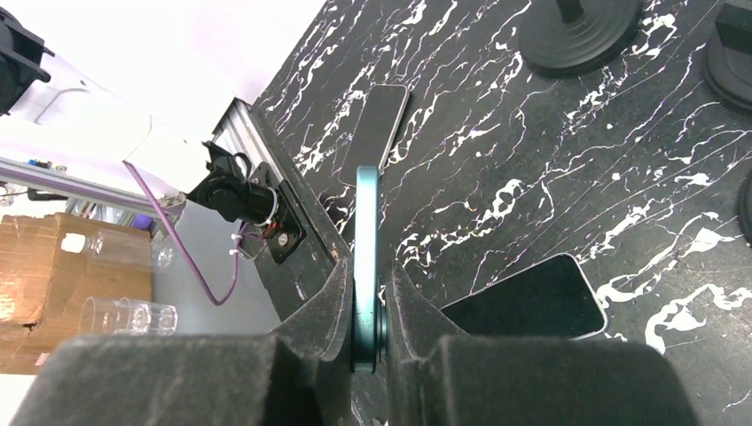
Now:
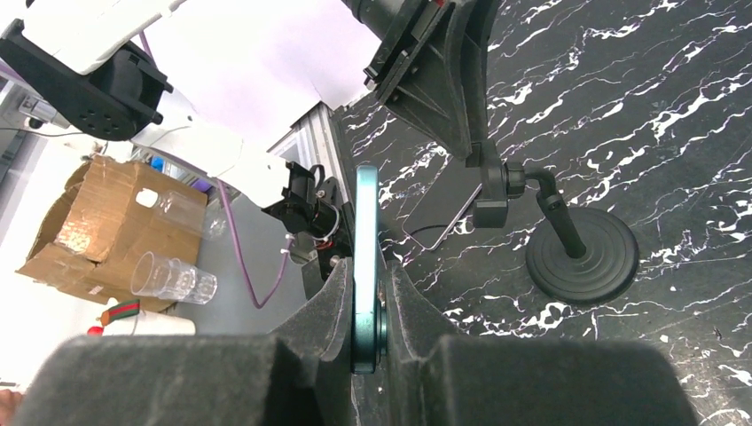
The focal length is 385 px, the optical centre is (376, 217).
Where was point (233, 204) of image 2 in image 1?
[176, 227]
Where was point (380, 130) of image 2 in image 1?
[297, 101]
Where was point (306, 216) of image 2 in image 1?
[237, 192]
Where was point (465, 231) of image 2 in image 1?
[399, 158]
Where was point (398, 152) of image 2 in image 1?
[318, 113]
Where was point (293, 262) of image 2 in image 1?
[244, 259]
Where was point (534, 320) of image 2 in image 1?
[488, 214]
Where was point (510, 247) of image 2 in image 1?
[446, 154]
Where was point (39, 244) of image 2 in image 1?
out of view
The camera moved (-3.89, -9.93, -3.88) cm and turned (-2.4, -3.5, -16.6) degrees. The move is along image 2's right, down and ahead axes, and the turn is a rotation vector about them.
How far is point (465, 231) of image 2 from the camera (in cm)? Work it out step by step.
Match in image 1: (399, 158)
Lens distortion: small
Corrected for the turn = (399, 158) rotated by (2.4, 3.5, 16.6) degrees = (441, 154)
Parallax in y = 154 - 231 = -77 px
Pixels from centre = 154 - 217 = -63 px
Depth = (focal length × move down - pixels from centre × move ahead) / parallax = (385 × (-9.93) - (-63) × (-3.88)) / (-77) = (-3823.05 - 244.44) / (-77) = -4067.49 / (-77) = 52.8 cm
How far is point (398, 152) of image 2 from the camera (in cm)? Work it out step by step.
Match in image 1: (318, 113)
Lens distortion: small
Corrected for the turn = (318, 113) rotated by (2.4, 3.5, 16.6) degrees = (376, 87)
Parallax in y = 87 - 152 = -65 px
Pixels from centre = 87 - 217 = -130 px
Depth = (focal length × move down - pixels from centre × move ahead) / parallax = (385 × (-9.93) - (-130) × (-3.88)) / (-65) = (-3823.05 - 504.4) / (-65) = -4327.45 / (-65) = 66.6 cm
